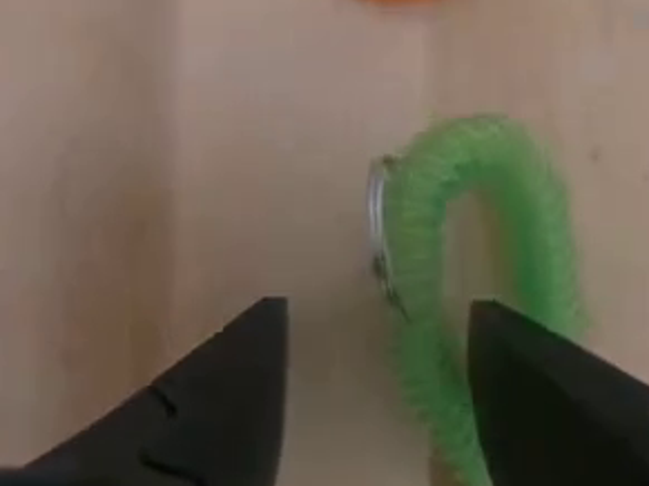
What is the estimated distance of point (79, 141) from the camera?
0.357 feet

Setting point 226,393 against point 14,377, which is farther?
point 14,377

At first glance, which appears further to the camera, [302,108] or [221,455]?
[302,108]

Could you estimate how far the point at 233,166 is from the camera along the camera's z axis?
0.112 m

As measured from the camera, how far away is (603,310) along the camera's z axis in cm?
12.0

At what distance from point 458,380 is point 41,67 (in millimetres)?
80

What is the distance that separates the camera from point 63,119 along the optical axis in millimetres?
109

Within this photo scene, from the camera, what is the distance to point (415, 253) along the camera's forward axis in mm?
112

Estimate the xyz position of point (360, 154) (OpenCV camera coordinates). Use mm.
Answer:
(6, -14, 114)

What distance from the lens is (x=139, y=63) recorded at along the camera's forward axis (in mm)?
110

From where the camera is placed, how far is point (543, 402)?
80 millimetres

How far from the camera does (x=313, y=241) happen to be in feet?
0.373

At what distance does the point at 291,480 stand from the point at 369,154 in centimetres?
5.2

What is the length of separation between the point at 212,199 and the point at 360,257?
0.081 ft

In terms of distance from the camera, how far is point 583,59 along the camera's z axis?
0.119 meters

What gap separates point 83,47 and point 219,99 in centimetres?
2.2

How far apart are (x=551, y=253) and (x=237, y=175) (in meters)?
0.052

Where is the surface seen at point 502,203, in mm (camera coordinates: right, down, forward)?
(29, -6, 116)

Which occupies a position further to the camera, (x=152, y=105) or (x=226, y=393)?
(x=152, y=105)

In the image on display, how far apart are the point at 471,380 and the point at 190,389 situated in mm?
49

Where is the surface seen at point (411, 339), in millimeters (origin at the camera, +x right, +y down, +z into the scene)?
(13, 15, 112)
